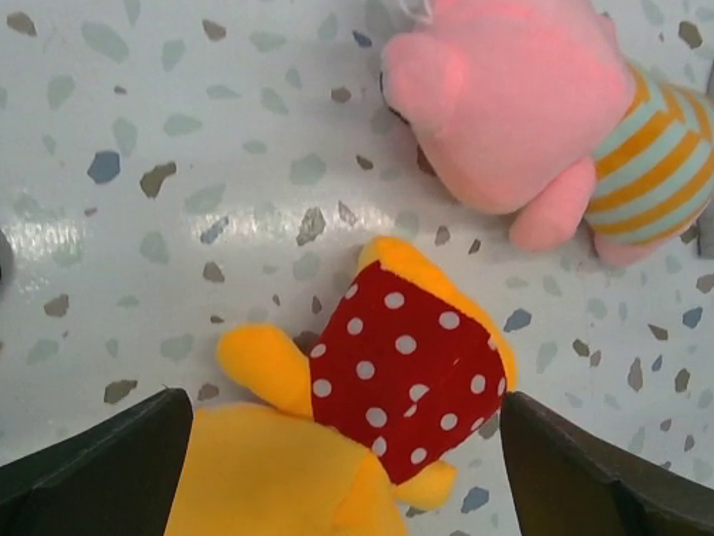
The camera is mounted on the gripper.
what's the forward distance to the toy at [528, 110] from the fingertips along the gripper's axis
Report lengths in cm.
12.7 cm
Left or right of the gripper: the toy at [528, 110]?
right
